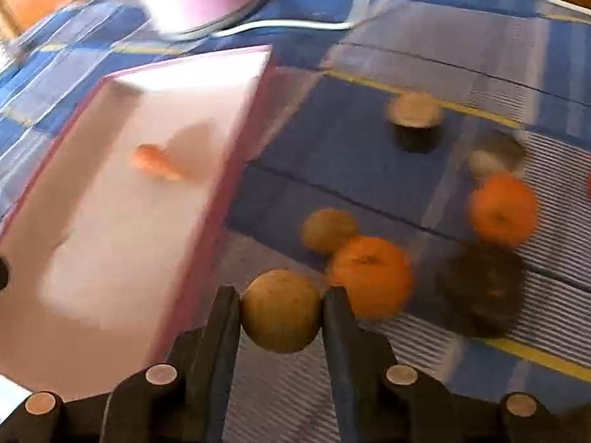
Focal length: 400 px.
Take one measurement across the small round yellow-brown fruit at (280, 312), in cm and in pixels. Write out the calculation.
Real size ≈ 2.6 cm
Opposite edges: (278, 353), (283, 268)
Size in pixels = √((283 - 278)² + (353 - 268)²) = 85 px
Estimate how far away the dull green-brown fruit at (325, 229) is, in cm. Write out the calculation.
Real size ≈ 3.0 cm
Opposite edges: (305, 247), (347, 212)
Size in pixels = √((347 - 305)² + (247 - 212)²) = 55 px
Depth = focal length · real size / size in pixels = 400 · 3.0 / 55 = 21.8 cm
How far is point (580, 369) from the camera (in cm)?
14.1
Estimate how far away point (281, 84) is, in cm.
33.2
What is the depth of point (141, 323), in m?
0.216
